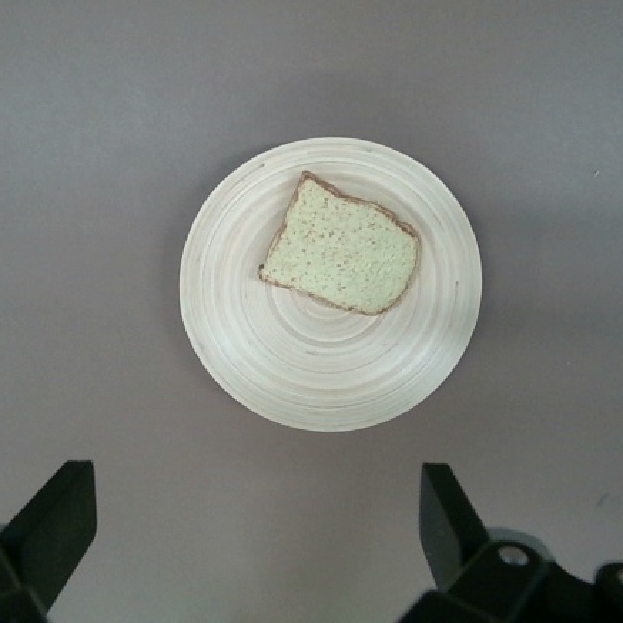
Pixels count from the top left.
Before I pick it up, is the bread wider than 4 in?
Yes

From this vantage point, how far off is the plate?
23 in

How far off is the bread from whoever took this picture?
22 in

